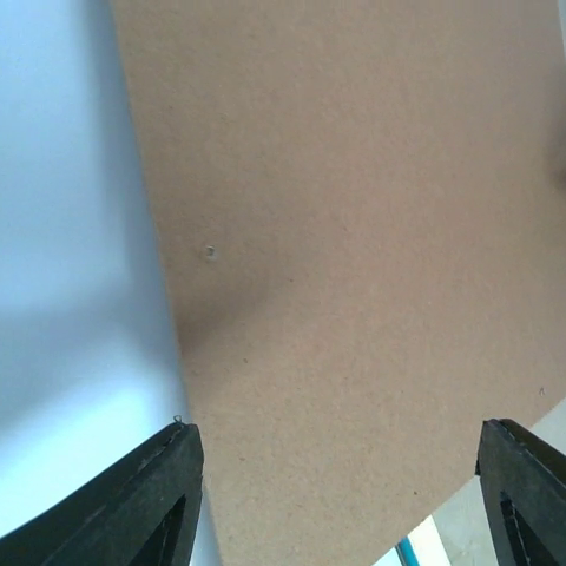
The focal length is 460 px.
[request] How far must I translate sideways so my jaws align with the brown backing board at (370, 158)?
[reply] 1.3 cm to the right
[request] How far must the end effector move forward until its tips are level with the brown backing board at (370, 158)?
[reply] 12.5 cm
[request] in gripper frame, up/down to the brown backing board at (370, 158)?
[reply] 3.6 cm up
